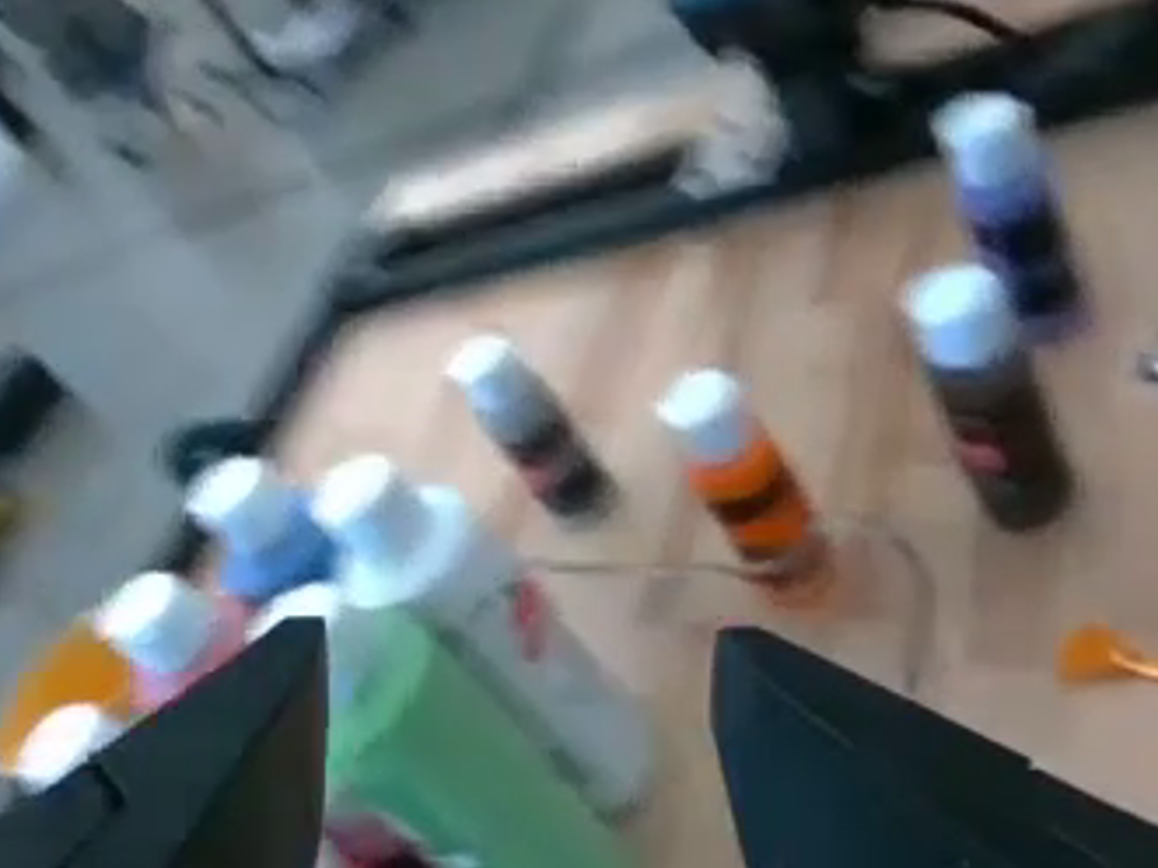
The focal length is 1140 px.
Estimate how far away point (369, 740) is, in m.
0.307
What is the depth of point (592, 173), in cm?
73.5
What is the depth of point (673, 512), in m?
0.509
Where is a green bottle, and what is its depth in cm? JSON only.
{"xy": [428, 754], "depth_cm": 31.7}
